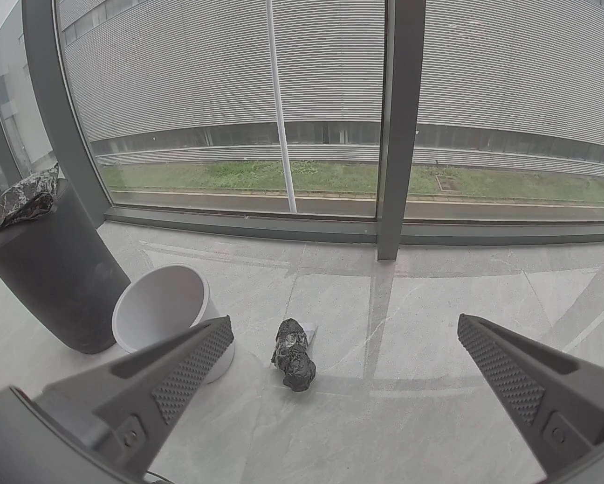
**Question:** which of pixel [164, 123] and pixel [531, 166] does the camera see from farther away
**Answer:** Pixel [164, 123] sits farther back.

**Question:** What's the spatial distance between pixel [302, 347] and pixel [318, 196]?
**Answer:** I get 514 mm.

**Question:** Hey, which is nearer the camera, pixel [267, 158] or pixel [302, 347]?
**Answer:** Pixel [302, 347] is closer.

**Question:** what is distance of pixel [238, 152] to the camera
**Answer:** 819 mm, roughly.

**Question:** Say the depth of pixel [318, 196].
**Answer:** The camera is 869 mm from pixel [318, 196].

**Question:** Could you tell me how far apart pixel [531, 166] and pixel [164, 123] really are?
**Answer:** Just about 1361 mm.

